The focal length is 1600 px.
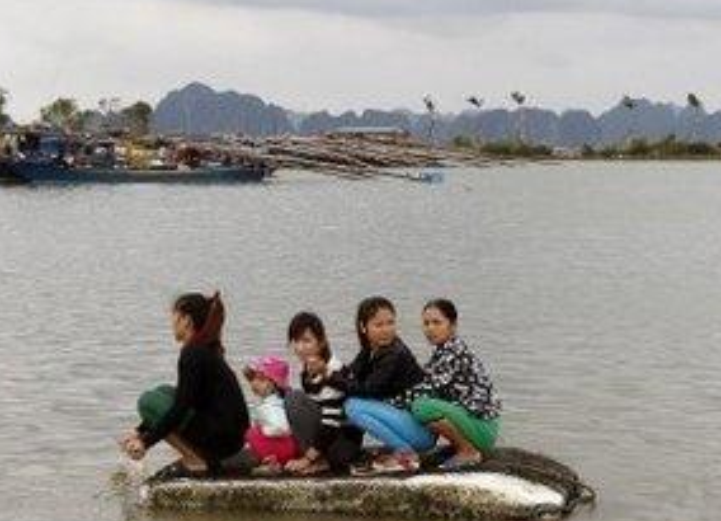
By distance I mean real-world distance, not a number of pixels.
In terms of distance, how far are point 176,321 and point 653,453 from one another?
5.54 m

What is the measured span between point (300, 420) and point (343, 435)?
363 mm

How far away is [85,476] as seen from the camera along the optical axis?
14.6 meters

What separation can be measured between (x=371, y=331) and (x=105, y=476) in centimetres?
347

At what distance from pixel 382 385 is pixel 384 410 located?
9.9 inches

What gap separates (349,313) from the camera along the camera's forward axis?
96.2ft

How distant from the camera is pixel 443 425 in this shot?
40.7ft

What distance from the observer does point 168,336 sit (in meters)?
25.7

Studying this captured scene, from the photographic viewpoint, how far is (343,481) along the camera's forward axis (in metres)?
12.3

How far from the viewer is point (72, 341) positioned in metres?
25.1

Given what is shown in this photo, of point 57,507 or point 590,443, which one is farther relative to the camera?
point 590,443

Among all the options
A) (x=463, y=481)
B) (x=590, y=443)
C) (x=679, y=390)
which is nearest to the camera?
(x=463, y=481)

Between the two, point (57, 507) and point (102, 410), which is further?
point (102, 410)

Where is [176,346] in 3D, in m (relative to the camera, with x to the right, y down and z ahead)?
(-2.75, 1.29, 24.21)

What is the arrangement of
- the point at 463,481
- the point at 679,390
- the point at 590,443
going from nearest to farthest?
the point at 463,481, the point at 590,443, the point at 679,390

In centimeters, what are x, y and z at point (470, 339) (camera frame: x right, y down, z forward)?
(176, 125, 2566)

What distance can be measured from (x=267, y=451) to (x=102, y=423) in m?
5.11

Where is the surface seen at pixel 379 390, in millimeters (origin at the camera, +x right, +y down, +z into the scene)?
(149, 999, 12498)

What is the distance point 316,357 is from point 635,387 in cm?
849

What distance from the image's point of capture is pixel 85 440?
16.4m

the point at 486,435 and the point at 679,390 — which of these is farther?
the point at 679,390

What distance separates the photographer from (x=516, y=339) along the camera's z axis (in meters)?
25.3

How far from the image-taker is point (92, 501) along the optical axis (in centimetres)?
1350
